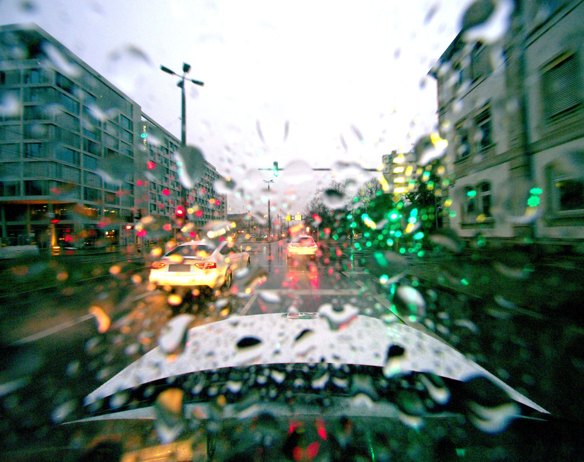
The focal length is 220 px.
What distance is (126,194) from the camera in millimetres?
50984

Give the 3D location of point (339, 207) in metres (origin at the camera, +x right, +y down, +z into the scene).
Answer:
(11.92, -5.96, 59.36)

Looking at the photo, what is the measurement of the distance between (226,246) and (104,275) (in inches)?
215

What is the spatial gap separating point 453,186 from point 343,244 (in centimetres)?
3728

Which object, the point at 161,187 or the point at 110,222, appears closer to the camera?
the point at 110,222

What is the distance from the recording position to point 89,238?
37252 millimetres

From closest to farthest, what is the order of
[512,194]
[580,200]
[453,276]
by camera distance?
1. [453,276]
2. [580,200]
3. [512,194]

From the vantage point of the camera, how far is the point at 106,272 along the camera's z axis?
832cm

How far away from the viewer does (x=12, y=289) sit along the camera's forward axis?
5.85 metres

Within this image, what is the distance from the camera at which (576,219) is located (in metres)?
7.65

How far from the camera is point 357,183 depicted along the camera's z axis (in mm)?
12918

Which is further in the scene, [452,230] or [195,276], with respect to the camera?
[452,230]

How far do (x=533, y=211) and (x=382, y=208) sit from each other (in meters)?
5.96

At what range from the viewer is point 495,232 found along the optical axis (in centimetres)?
1068

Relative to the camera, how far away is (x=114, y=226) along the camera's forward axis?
4783 centimetres

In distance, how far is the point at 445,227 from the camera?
46.7 feet

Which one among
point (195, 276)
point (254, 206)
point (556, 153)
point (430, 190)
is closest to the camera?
point (195, 276)

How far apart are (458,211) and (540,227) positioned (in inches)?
173

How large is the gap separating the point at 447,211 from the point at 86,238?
50340mm

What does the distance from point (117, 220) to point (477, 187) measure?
203ft

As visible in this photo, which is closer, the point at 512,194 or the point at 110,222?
the point at 512,194

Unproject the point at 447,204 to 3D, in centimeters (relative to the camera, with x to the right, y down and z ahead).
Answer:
(967, -157, 1400)

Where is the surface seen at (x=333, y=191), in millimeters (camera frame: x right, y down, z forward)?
(11503, -11466, 67093)
